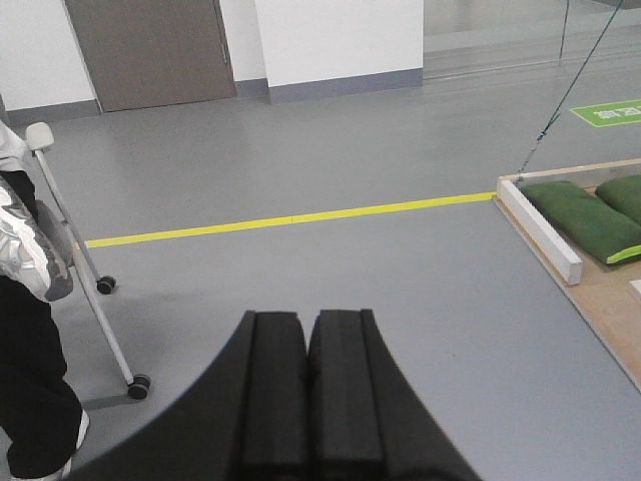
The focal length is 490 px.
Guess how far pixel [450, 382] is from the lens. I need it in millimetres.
1201 mm
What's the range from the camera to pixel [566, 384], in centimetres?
115.6 cm
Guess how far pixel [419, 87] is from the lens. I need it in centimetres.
314.5 cm
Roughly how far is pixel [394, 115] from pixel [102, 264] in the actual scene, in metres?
1.721 m
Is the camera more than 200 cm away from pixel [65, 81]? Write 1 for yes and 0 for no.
1
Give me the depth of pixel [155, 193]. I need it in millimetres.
2323 mm
